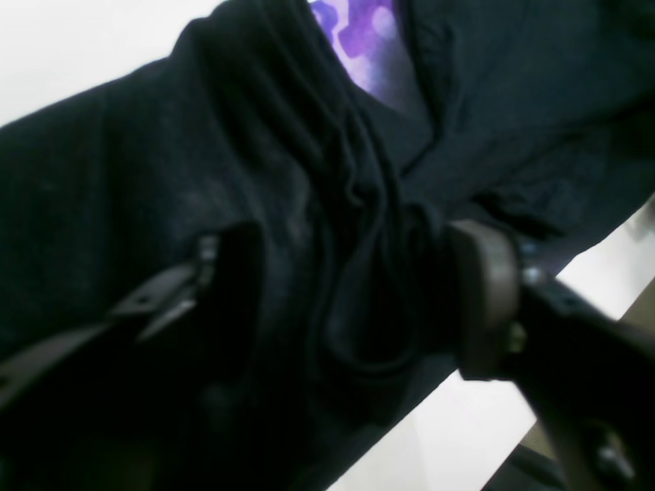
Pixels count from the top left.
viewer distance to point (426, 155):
0.155 m
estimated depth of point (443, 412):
0.160 m
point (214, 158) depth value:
0.115 m
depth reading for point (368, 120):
0.126 m
